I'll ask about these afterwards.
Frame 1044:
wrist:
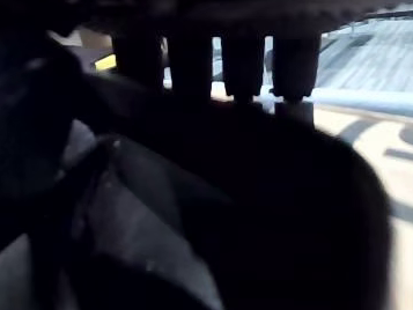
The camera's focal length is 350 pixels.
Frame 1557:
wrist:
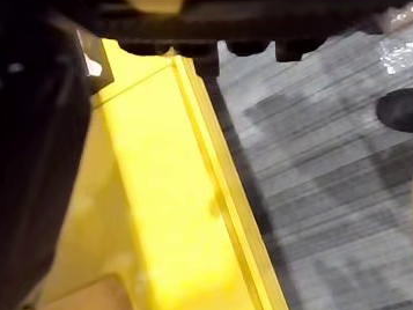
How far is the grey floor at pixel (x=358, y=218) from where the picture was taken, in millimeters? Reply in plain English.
Its depth is about 606 mm.
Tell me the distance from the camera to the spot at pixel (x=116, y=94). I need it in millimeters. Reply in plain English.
509 mm.
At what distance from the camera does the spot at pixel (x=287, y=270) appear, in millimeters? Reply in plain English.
I'd estimate 662 mm.
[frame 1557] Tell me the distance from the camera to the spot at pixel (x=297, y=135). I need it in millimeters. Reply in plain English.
It's about 637 mm away.
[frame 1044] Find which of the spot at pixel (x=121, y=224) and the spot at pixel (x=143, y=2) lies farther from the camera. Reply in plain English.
My answer is the spot at pixel (x=121, y=224).
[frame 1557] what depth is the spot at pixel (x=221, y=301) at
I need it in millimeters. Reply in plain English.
It's 460 mm away.
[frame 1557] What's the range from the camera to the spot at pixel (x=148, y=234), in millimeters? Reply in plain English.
Estimated at 497 mm.
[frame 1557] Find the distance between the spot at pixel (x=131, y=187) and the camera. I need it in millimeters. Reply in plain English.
It's roughly 505 mm from the lens.
